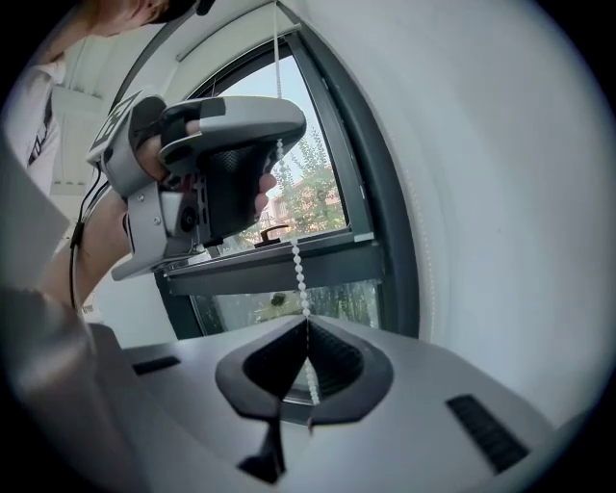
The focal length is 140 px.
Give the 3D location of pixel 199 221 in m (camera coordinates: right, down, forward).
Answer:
(-0.105, -0.020, 0.122)

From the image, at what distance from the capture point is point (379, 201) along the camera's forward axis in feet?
0.632

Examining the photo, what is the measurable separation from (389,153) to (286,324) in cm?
24.2

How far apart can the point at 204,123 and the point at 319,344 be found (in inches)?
6.47

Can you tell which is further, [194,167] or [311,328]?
[194,167]

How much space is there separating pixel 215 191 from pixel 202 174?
0.023m

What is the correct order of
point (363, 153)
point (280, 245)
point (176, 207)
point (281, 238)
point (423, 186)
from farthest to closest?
point (281, 238), point (280, 245), point (363, 153), point (423, 186), point (176, 207)

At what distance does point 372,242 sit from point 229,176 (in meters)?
0.233

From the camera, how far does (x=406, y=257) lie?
180 millimetres

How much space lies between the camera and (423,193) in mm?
131

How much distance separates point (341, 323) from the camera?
2.74 inches

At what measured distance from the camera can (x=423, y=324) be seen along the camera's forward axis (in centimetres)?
16.4

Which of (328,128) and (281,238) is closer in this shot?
(328,128)

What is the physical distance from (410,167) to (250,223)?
19.2 cm

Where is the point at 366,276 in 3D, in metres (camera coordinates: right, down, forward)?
(0.106, 0.062, 0.250)

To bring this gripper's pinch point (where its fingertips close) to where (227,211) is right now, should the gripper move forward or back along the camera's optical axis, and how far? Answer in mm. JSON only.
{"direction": "forward", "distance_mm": 23}

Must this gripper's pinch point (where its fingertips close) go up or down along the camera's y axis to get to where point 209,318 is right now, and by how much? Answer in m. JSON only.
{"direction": "down", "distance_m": 0.289}

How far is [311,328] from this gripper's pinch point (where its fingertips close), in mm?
35

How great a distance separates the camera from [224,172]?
0.404 ft

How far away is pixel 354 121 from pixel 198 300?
787 mm

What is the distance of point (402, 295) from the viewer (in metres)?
0.184

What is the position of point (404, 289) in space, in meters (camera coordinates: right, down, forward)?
(0.140, 0.067, 0.182)

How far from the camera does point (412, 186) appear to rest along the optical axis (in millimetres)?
149

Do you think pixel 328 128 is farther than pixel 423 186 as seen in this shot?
Yes

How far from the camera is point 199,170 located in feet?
0.377

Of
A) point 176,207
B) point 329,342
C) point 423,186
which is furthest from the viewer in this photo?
point 423,186

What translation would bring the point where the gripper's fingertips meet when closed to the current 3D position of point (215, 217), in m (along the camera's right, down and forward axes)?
(-0.084, -0.078, 0.020)
